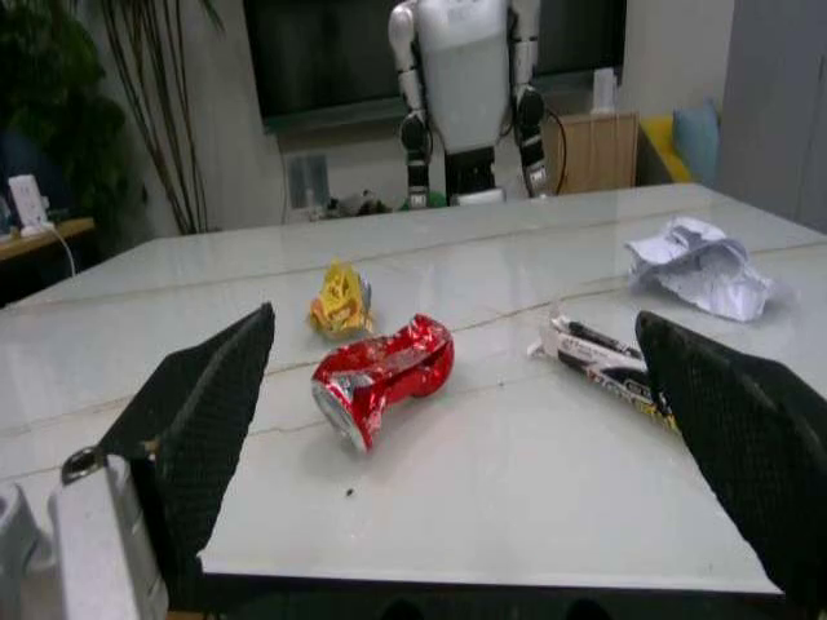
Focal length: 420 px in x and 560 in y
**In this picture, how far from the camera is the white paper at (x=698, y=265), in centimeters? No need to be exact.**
43 centimeters

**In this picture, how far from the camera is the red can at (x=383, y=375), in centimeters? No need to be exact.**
31 centimeters

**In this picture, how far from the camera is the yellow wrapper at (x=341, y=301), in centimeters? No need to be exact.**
49 centimeters

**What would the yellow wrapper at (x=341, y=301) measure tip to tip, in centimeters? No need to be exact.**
9 centimeters

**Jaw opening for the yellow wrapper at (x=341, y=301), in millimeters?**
64 millimeters

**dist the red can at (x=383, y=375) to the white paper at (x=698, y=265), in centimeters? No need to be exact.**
35 centimeters

